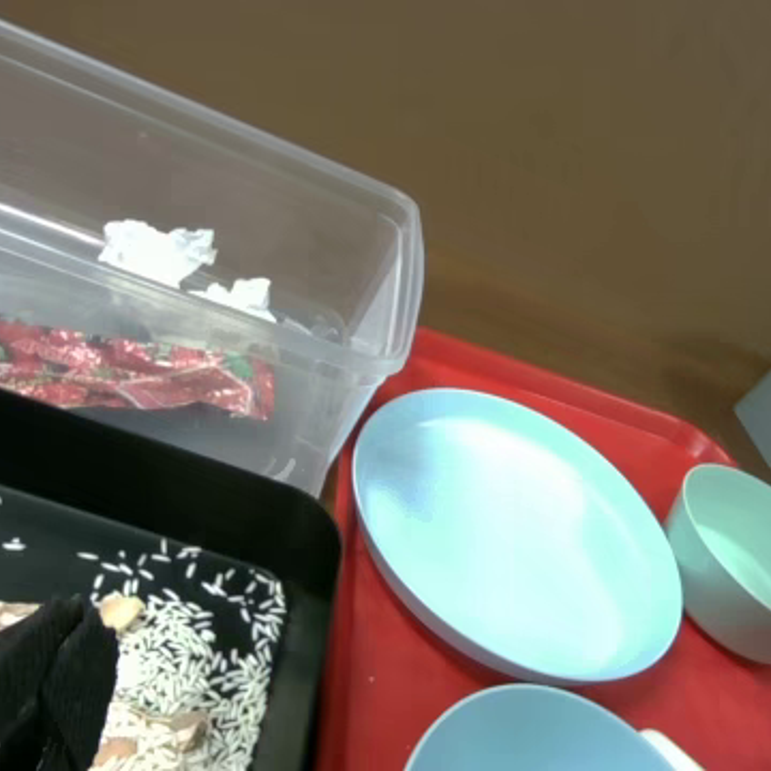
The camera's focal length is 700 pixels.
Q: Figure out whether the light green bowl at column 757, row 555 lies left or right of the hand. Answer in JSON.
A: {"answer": "right"}
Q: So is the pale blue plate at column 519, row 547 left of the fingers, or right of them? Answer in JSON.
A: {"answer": "right"}
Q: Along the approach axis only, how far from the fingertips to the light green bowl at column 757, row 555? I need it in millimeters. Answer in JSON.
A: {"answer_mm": 272}
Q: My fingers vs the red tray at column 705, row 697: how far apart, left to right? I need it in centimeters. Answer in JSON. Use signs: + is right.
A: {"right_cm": 13}
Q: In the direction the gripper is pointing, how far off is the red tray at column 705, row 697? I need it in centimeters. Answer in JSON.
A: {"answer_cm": 17}
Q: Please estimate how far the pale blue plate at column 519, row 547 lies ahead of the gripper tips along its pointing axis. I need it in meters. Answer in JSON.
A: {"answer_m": 0.22}
